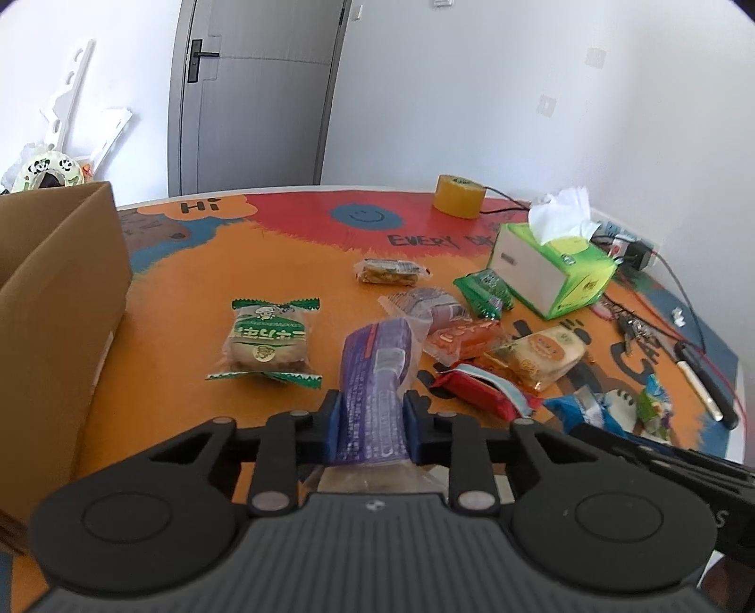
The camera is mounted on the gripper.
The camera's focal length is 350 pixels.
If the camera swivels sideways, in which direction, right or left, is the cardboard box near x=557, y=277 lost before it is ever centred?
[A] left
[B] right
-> [A] left
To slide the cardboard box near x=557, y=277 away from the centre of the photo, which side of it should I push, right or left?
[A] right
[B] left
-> [B] left
